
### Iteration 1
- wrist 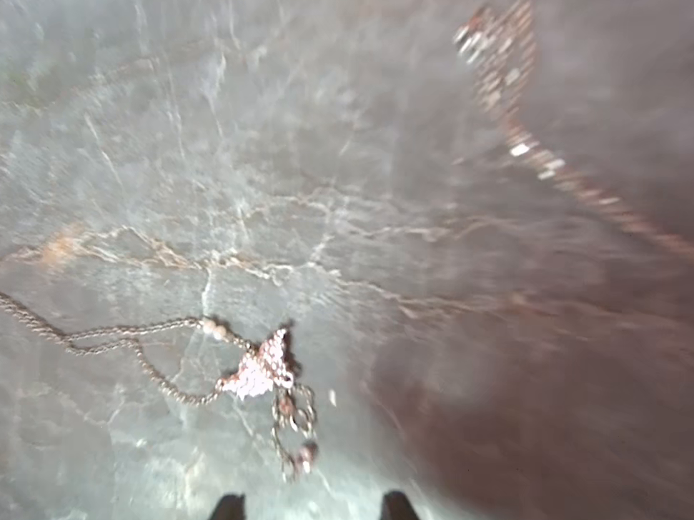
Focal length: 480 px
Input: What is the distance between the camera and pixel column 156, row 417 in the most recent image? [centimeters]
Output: 14.7 centimetres.

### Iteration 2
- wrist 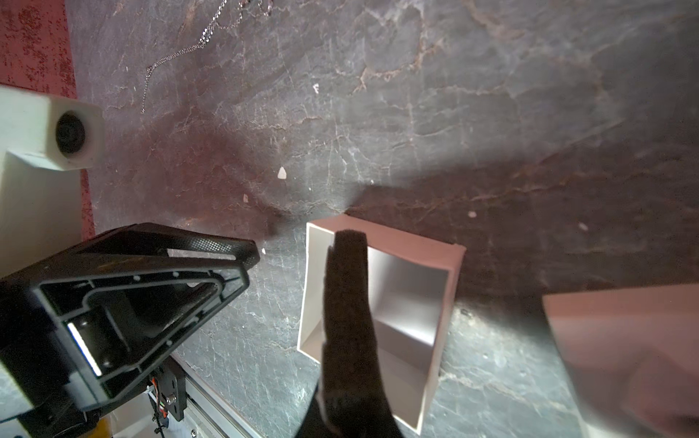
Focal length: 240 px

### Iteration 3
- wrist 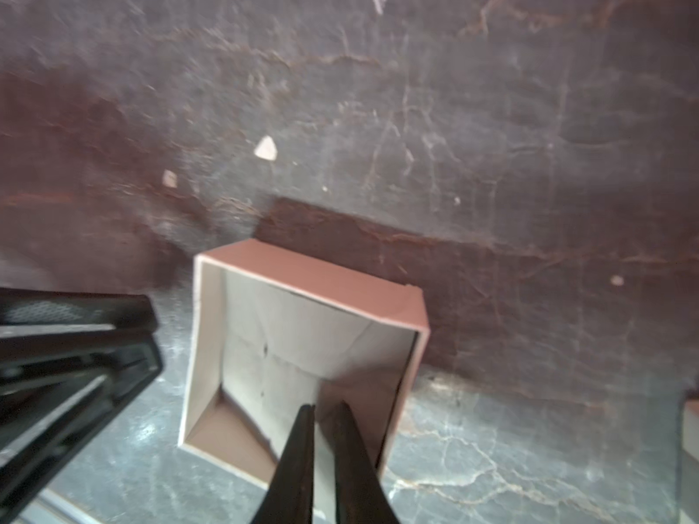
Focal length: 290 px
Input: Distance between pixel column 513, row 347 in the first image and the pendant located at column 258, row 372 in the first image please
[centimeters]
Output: That's roughly 6.9 centimetres.
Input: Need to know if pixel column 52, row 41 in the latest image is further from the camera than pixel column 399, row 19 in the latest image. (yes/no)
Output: yes
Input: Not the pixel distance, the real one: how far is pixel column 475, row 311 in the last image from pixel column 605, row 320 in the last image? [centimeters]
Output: Somewhere around 3.8 centimetres.
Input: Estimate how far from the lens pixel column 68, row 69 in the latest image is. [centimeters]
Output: The depth is 12.1 centimetres.
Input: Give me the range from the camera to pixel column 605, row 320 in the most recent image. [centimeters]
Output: I'd say 10.5 centimetres.
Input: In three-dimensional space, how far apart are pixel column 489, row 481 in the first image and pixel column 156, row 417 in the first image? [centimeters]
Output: Looks like 9.8 centimetres.
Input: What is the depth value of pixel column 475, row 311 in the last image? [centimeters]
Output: Estimated at 11.1 centimetres.
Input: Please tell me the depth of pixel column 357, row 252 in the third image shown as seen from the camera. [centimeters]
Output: About 11.5 centimetres.
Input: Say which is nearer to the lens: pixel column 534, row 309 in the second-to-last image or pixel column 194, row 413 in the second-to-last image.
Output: That would be pixel column 534, row 309 in the second-to-last image.
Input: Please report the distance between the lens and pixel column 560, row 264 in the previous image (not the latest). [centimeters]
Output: About 10.0 centimetres.
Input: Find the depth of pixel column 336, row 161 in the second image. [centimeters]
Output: Roughly 15.3 centimetres.
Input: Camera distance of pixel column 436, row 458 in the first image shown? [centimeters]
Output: Roughly 12.6 centimetres.
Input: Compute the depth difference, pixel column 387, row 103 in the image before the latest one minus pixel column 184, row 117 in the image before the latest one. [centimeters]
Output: Roughly -11.2 centimetres.
